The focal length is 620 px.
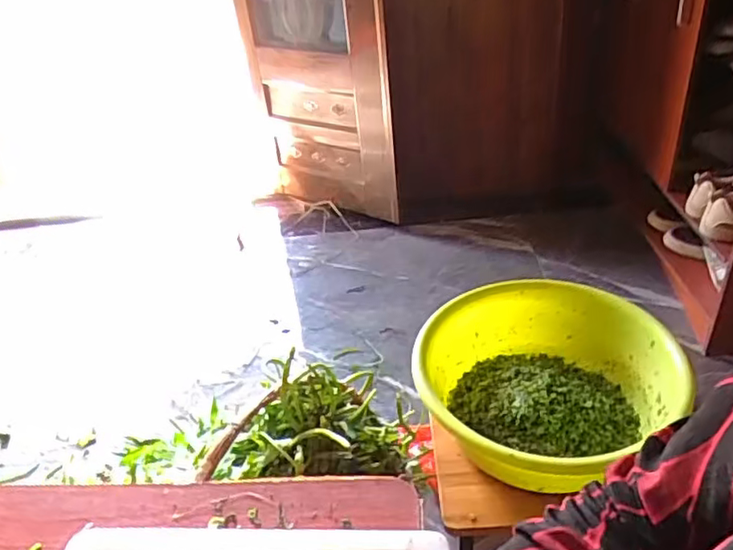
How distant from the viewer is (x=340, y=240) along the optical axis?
2158 mm

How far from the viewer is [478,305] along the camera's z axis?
100.8 centimetres

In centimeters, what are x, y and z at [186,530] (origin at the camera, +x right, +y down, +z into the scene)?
(-15.9, 22.4, 54.1)

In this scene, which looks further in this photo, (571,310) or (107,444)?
(107,444)

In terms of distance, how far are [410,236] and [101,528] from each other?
1.67 m

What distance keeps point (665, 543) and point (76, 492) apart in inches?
20.37

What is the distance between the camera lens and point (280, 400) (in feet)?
2.85

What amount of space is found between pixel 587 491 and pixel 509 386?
53.1 centimetres

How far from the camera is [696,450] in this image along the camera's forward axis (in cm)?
31.4

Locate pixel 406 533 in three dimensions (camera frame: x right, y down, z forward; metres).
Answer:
(0.033, 0.216, 0.516)

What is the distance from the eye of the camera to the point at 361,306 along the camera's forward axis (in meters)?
1.70

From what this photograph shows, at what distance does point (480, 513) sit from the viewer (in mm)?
797

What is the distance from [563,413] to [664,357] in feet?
0.55

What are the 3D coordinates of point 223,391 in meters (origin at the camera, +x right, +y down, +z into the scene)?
(-0.320, 0.261, 1.381)

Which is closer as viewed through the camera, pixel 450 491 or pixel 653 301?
pixel 450 491

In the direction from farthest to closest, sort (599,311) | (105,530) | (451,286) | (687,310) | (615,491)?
(451,286) → (687,310) → (599,311) → (105,530) → (615,491)

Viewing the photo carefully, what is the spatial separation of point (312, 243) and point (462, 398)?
4.051 ft

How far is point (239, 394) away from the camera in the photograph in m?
1.35

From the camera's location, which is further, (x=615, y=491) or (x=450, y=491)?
(x=450, y=491)

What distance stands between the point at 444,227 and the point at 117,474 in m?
1.44

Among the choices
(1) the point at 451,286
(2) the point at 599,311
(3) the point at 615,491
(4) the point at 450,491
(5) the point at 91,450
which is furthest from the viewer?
(1) the point at 451,286

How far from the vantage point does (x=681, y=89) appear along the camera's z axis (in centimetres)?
131.4

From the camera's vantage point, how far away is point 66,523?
1.860 ft
